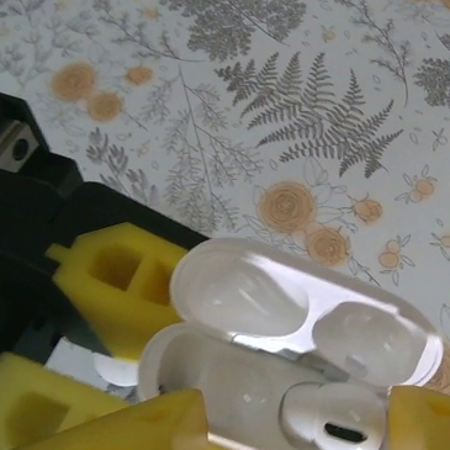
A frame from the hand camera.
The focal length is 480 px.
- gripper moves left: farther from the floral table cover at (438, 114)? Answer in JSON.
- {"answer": true}
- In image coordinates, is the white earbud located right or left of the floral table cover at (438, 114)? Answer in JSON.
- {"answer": "left"}
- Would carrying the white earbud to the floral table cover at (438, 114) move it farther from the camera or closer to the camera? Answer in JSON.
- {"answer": "farther"}
